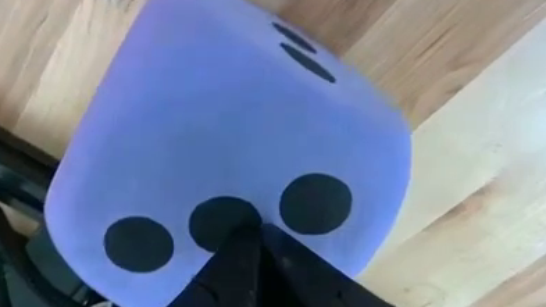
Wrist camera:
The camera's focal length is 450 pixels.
What depth does the camera see the purple die @ (225,163) at? Roughly is fine. Say it as you would aloud. -> Ten centimetres
Depth estimate for the surface at (183,243), please. Roughly is fine. Say it as you would aloud. -> Eleven centimetres
How much is the distance from the surface at (437,131) to the purple die @ (225,163)? Roughly is fine. Say it as you would aloud. -> Twelve centimetres
